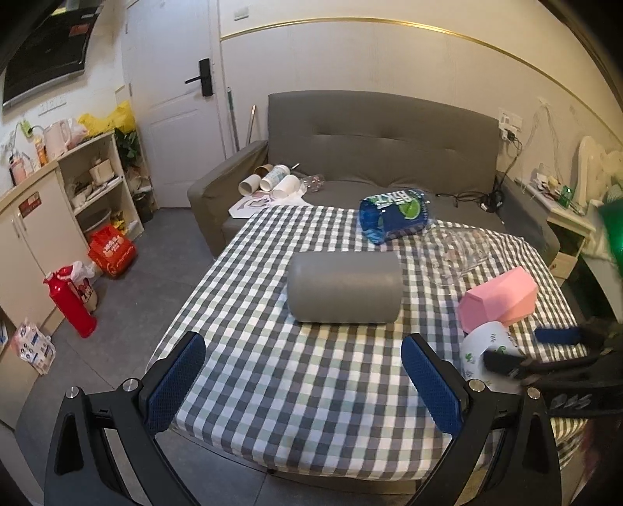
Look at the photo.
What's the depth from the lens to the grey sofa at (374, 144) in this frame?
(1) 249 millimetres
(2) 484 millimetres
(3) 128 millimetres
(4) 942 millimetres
(4)
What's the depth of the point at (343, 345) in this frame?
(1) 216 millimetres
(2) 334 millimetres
(1)
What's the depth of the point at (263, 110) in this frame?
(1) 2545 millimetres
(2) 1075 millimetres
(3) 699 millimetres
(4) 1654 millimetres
(2)
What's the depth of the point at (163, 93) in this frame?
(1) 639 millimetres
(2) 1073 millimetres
(2)
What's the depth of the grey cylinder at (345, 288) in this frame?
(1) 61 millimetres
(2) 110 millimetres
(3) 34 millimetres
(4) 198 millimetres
(4)
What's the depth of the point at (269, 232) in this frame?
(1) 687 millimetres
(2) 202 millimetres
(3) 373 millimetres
(3)
